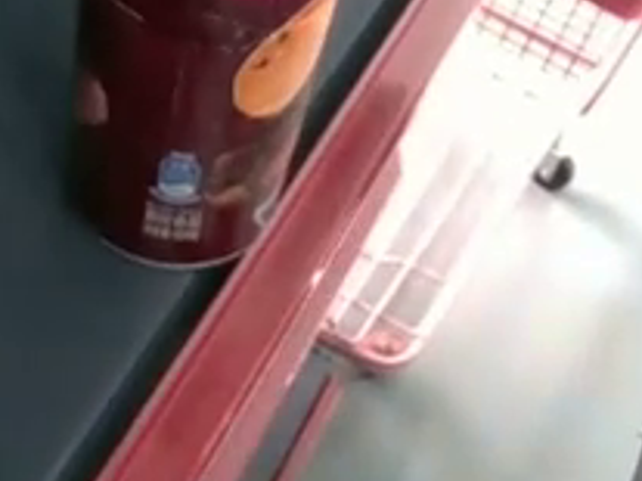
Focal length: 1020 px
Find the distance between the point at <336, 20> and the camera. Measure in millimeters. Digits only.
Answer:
383
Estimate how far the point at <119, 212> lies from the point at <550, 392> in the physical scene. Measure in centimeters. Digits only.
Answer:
128.2
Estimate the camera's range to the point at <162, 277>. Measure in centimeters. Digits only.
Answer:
30.5
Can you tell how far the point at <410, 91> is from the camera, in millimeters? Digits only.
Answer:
414
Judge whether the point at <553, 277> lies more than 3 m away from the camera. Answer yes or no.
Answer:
no
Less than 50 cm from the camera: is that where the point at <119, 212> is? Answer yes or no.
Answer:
yes
